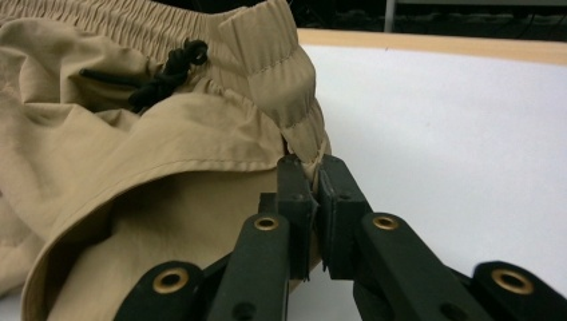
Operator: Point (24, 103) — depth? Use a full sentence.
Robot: Point (24, 103) appears at a camera distance of 8 in.
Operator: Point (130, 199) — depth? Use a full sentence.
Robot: Point (130, 199) appears at a camera distance of 5 in.
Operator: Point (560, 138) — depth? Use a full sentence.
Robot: Point (560, 138) appears at a camera distance of 8 in.
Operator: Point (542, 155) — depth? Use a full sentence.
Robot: Point (542, 155) appears at a camera distance of 8 in.
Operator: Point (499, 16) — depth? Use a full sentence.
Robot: Point (499, 16) appears at a camera distance of 64 in.
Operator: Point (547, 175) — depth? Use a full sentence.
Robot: Point (547, 175) appears at a camera distance of 8 in.
